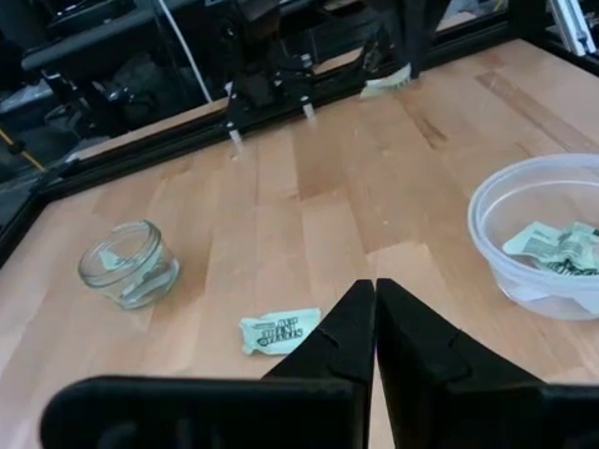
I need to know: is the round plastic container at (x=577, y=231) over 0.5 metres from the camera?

Nope.

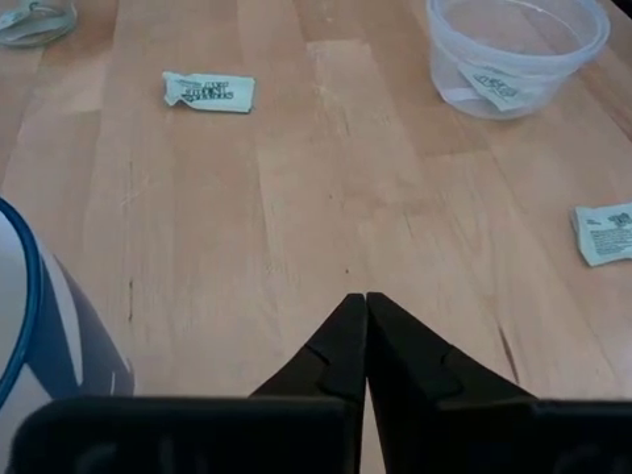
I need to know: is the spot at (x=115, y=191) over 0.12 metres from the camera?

Yep.

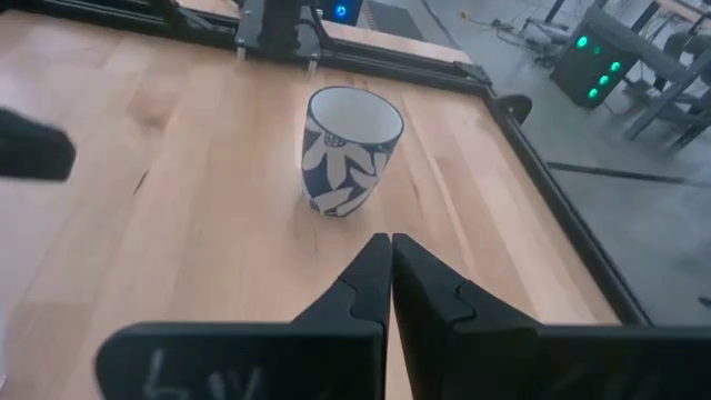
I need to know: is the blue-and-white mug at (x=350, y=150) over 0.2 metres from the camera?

Yep.

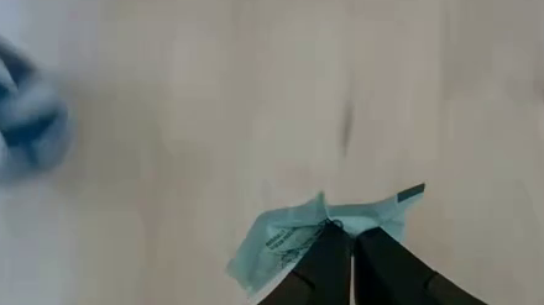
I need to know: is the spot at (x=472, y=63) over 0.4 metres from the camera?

Nope.

